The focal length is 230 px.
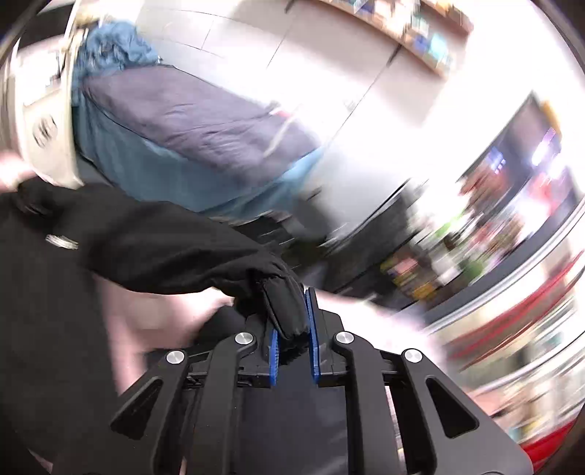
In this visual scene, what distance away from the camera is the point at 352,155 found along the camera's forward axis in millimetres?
1296

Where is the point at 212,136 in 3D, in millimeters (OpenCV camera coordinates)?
(-288, -364, 720)

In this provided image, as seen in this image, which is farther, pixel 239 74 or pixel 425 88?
pixel 239 74

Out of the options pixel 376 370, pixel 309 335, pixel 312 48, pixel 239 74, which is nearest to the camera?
pixel 376 370

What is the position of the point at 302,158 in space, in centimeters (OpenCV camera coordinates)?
(4.5, -32.5, 89.0)

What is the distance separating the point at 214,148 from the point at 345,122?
0.842m

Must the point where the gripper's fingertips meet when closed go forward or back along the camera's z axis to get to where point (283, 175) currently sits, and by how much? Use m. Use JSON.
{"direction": "forward", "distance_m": 0.689}

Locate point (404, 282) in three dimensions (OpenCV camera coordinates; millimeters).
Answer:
(493, 201, 882)

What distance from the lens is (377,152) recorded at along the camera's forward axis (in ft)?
3.999

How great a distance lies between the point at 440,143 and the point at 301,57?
37.91 inches

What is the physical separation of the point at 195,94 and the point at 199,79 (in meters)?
0.337

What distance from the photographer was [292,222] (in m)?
1.076

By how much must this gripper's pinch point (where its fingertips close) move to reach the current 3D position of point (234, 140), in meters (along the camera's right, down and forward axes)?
(-0.209, -0.385, 0.612)

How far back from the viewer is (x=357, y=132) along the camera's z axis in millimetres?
1197

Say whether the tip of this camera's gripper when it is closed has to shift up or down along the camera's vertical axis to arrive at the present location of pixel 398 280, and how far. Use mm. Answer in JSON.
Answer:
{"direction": "down", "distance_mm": 155}

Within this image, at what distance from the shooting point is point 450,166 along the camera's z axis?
105.1 cm

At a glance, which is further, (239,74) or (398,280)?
(239,74)

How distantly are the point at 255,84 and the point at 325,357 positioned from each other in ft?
5.181

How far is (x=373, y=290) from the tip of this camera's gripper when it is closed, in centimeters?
96.3

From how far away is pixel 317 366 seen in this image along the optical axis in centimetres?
6.9

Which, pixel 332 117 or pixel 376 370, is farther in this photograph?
pixel 332 117

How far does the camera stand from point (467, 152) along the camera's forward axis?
0.954m

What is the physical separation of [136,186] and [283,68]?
3.730 feet

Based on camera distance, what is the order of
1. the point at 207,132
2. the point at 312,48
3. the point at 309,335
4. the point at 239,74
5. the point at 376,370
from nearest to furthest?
the point at 376,370, the point at 309,335, the point at 207,132, the point at 312,48, the point at 239,74

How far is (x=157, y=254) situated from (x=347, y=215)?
1.505 meters

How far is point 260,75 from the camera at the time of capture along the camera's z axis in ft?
3.861

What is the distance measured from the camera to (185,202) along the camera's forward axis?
38.18 inches
